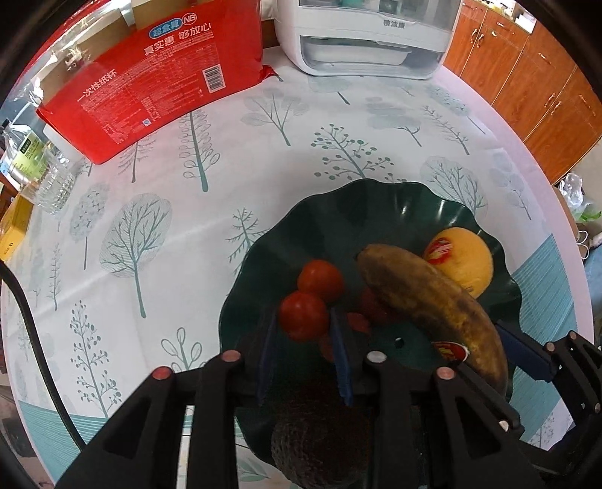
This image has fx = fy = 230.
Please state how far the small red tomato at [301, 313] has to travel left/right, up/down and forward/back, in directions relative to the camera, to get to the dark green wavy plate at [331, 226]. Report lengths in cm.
Right 2.1 centimeters, up 4.8 centimeters, forward 5.4 centimeters
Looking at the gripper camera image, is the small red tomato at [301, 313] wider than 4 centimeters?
Nope
